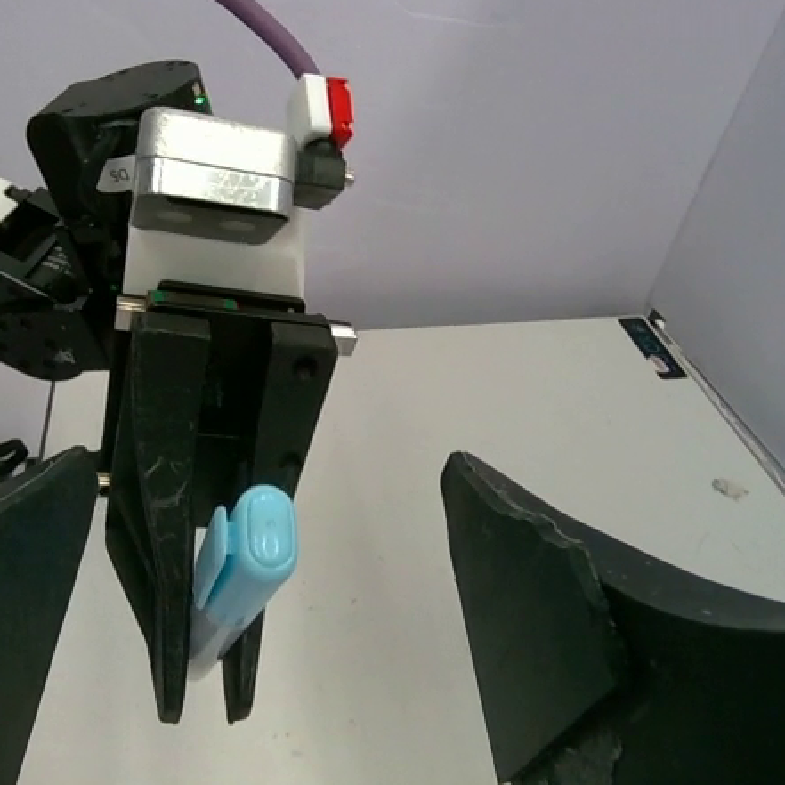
Operator: Please report the distance between the lens and the blue pen. Measure in inches. Roughly is fine.
Robot: Approximately 6 inches.
